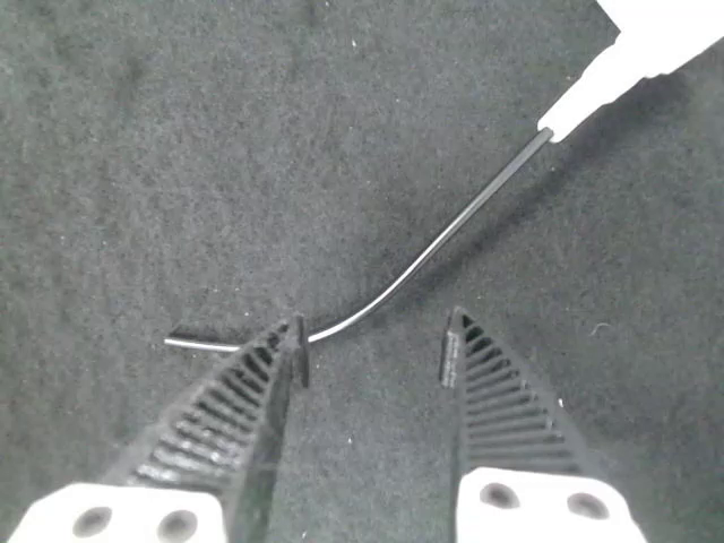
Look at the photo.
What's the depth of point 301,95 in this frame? Looks like 0.153 m.
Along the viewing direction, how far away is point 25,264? 0.163 m.
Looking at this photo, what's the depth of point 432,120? Around 0.148 m.
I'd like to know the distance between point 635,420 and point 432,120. That's roughly 0.102 m.
